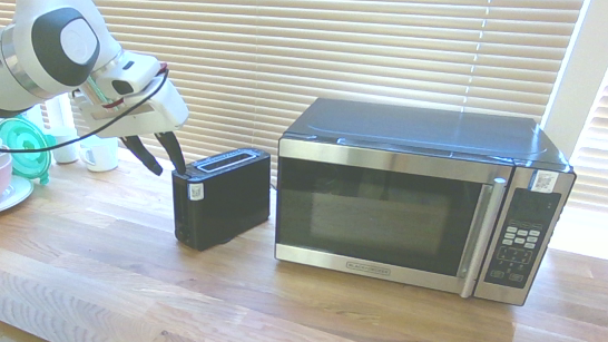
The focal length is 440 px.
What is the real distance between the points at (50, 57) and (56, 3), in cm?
8.1
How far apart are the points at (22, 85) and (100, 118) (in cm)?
19.1
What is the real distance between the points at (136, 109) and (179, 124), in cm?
7.4
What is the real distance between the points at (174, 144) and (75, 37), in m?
0.228
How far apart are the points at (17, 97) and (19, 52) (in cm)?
6.3
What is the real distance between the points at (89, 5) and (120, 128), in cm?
19.0
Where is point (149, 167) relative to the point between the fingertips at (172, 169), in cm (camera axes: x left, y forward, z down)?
4.0, 0.1, -0.4
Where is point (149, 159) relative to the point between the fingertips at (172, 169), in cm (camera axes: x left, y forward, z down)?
3.9, -0.4, -1.7
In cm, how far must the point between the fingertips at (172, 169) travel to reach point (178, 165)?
4.3
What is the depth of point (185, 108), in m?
0.664
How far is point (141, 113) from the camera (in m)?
0.670
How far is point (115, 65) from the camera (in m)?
0.622
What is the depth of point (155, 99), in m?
0.626
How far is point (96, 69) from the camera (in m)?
0.612
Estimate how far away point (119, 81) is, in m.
0.613
